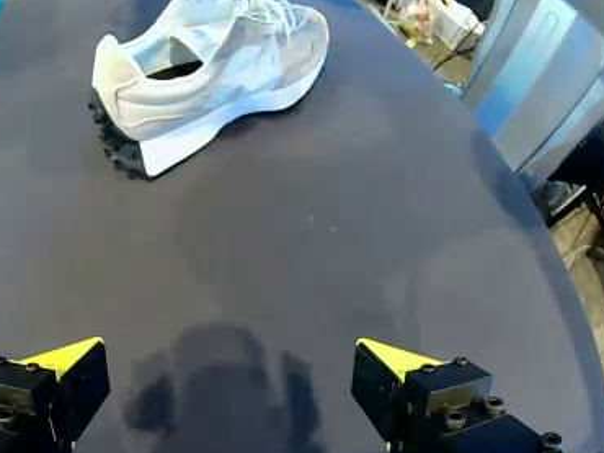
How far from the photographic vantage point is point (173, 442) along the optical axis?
0.643ft

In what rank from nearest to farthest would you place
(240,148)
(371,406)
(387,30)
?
(371,406) < (240,148) < (387,30)

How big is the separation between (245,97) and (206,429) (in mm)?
282

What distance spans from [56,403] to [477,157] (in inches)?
17.48

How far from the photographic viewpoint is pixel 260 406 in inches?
8.73

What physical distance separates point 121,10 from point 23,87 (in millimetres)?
204

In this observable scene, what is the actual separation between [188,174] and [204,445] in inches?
8.88

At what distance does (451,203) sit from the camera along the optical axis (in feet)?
1.114

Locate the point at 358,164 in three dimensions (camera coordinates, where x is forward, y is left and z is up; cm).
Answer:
(33.6, -5.7, 6.0)

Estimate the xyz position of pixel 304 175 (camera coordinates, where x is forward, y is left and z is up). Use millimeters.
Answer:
(316, -3, 46)

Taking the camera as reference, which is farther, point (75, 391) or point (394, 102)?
point (394, 102)

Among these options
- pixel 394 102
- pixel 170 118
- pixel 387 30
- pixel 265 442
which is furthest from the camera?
pixel 387 30

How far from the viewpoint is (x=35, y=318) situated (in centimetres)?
20.6

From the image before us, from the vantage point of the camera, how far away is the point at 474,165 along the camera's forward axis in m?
0.375

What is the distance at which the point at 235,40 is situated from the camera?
250 mm

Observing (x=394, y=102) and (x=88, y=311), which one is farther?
(x=394, y=102)

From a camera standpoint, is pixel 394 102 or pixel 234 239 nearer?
pixel 234 239

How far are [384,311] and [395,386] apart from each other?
0.193 metres

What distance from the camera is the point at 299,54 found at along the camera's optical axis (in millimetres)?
316

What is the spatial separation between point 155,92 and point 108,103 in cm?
4.0

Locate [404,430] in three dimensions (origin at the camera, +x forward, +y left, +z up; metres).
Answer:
(0.077, -0.029, -0.053)

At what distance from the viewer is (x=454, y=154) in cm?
37.6

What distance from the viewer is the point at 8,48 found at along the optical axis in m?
0.336
